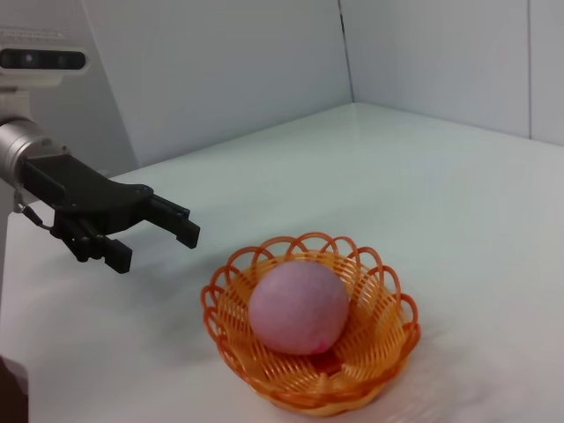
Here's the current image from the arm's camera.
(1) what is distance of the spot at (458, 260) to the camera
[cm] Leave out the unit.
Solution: 42.2
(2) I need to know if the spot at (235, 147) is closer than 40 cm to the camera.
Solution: No
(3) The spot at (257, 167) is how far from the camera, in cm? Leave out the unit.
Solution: 74.0
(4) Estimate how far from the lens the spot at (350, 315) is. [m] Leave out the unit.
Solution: 0.359
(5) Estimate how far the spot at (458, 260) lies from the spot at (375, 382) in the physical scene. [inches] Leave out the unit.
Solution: 6.9
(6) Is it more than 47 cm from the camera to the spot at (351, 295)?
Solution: No
